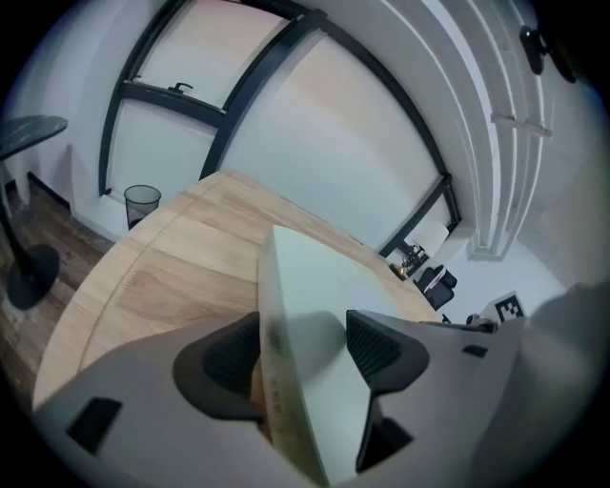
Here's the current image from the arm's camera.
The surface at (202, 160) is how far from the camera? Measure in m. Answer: 0.648 m
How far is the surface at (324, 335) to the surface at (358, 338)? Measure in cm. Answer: 2.4 cm
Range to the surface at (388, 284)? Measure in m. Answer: 0.500 m
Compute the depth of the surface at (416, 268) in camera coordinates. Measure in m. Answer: 1.693 m
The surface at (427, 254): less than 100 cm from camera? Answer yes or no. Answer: yes
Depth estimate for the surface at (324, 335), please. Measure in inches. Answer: 3.5 in
